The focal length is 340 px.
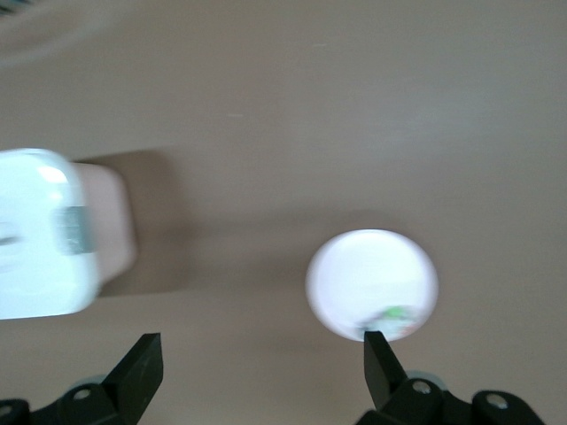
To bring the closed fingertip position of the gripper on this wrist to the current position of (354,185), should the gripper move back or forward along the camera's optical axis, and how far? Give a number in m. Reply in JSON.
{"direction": "forward", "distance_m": 0.373}

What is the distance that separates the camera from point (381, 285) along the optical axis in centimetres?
54.8

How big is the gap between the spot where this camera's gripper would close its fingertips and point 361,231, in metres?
0.394

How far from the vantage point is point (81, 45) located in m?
0.589

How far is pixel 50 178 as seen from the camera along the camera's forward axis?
17.97 inches

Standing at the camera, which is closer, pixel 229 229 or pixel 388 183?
pixel 388 183

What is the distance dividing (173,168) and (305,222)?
0.245 m

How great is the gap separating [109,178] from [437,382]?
2.089 ft

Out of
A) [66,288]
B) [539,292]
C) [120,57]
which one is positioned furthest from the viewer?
[120,57]

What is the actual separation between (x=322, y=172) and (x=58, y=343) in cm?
63.1

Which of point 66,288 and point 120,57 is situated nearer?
point 66,288

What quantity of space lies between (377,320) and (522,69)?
41.9 cm

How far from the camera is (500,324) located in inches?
20.67

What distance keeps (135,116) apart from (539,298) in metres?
0.710

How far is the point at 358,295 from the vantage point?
0.558m

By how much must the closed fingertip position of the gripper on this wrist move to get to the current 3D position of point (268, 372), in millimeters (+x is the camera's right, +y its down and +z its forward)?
(-19, 223, 445)

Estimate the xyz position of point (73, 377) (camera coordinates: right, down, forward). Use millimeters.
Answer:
(-433, 335, 694)

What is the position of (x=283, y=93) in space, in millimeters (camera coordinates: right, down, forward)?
(-3, -189, 537)

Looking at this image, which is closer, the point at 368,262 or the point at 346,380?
the point at 368,262

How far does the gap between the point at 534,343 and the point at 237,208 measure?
0.509m

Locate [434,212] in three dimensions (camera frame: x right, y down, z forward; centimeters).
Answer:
(22.7, -0.2, 52.1)

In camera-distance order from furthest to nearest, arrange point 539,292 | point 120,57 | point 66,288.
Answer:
point 120,57, point 539,292, point 66,288

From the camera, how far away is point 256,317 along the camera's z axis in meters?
0.599

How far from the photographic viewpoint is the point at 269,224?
0.571 m

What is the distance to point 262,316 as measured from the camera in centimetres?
59.6

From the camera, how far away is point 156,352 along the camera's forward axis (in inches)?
5.68

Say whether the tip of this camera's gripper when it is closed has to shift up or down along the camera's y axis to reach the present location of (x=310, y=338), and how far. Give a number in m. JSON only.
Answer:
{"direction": "down", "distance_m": 0.154}
